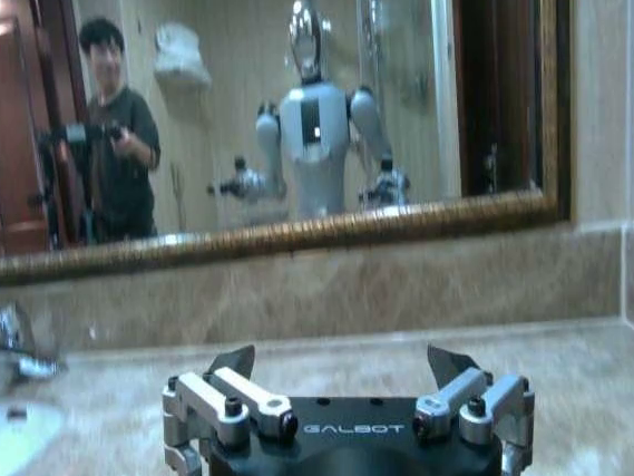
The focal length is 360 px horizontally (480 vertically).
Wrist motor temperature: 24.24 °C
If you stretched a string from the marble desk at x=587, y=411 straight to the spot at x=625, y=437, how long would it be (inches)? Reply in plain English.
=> 1.7 inches
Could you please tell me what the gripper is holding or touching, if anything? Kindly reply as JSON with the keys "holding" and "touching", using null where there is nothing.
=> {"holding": null, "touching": null}
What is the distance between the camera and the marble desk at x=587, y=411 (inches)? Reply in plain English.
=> Its depth is about 16.6 inches.
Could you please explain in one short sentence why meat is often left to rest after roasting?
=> Resting helps the meat keep more of its juices when it is sliced.
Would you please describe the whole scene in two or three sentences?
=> An open two-fingered gripper marked "GALBOT" is in front of a beige, marble-patterned counter, with part of a metal faucet and a basin at the left. Above the counter, a mirror with a gold-coloured frame reflects a silver and white humanoid robot and a dark-haired person in dark clothing standing by some equipment. The image is somewhat blurry.
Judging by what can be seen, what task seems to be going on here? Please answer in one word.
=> Teleoperation
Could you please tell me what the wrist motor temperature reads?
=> 24.24 °C
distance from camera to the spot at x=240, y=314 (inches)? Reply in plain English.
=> Close to 28.3 inches.
